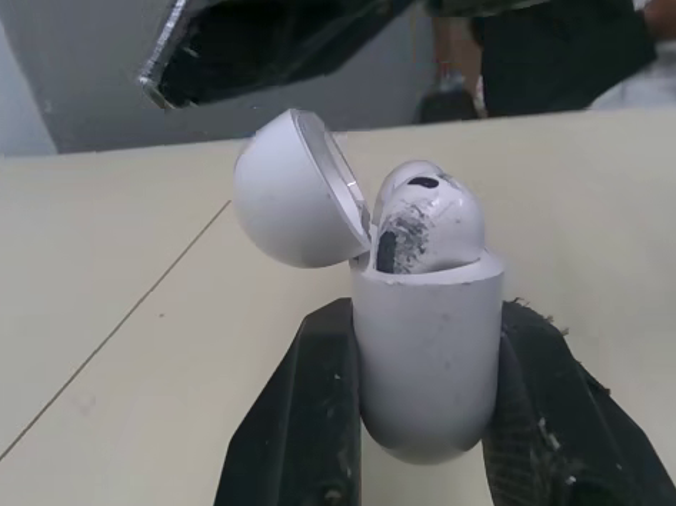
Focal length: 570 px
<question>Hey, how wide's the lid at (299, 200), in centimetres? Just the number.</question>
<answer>1.6</answer>
